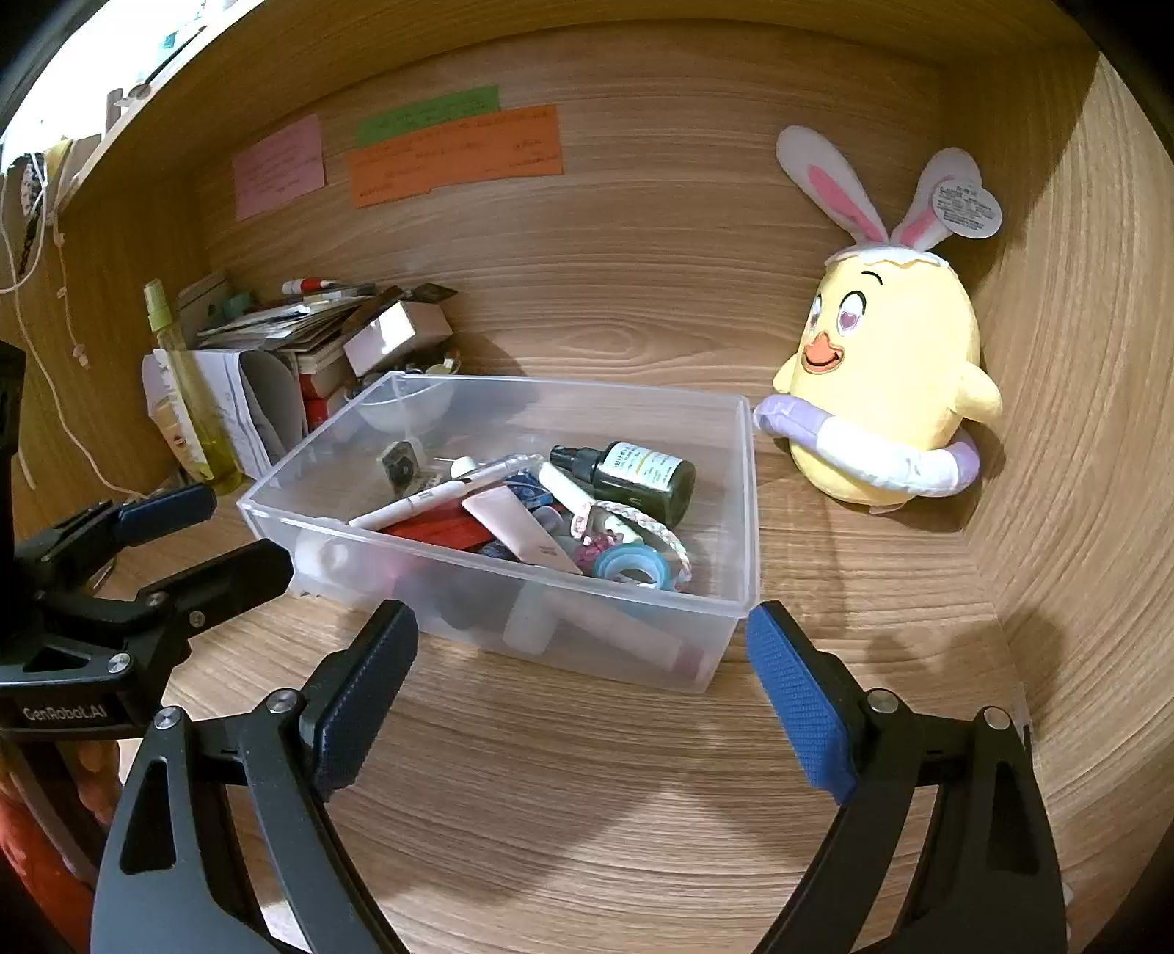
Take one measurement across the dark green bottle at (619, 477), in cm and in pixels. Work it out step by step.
True size ≈ 3.6 cm
Opposite edges: (610, 501), (633, 445)
Size in pixels = √((633 − 610)² + (501 − 445)²) = 61 px
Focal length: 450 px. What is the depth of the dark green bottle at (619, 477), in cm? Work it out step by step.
Distance from the camera = focal length × true size / size in pixels = 450 × 3.6 / 61 = 26.6 cm
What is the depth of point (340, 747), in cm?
6.5
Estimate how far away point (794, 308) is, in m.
0.327
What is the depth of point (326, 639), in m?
0.222
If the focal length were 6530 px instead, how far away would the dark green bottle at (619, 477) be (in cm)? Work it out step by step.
Distance from the camera = focal length × true size / size in pixels = 6530 × 3.6 / 61 = 385.4 cm
